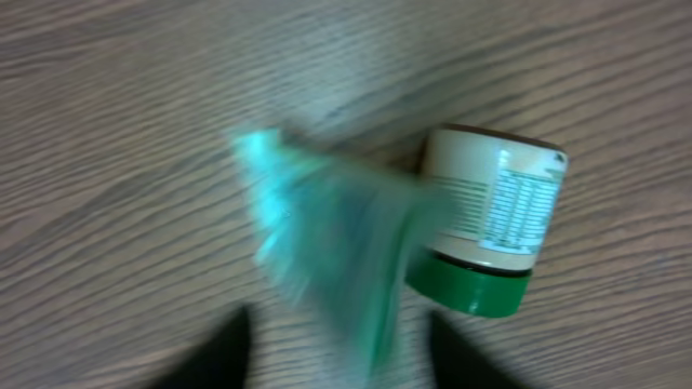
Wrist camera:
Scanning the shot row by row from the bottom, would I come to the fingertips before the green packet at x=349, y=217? yes
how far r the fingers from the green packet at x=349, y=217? 123 mm
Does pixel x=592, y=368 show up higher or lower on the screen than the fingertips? lower
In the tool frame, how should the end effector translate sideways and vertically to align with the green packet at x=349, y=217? 3 mm to the right, 32 mm down
